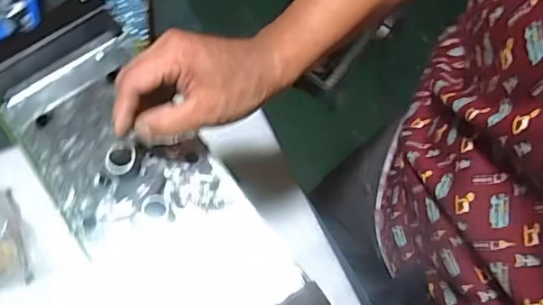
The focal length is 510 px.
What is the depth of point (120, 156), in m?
0.439
